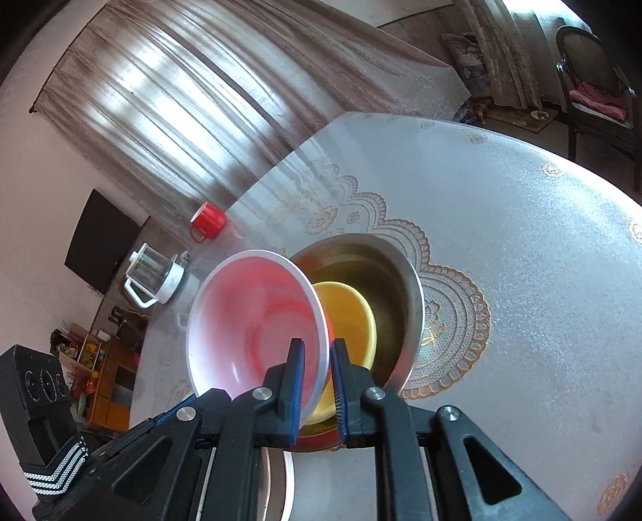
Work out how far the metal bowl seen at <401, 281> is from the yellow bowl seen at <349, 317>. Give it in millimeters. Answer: 44
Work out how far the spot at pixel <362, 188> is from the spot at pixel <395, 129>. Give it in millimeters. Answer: 182
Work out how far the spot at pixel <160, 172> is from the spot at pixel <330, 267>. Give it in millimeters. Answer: 1879
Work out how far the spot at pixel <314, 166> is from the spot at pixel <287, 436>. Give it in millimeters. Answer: 526
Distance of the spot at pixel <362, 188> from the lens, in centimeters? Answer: 33.5
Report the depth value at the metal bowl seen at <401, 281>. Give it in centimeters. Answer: 15.2
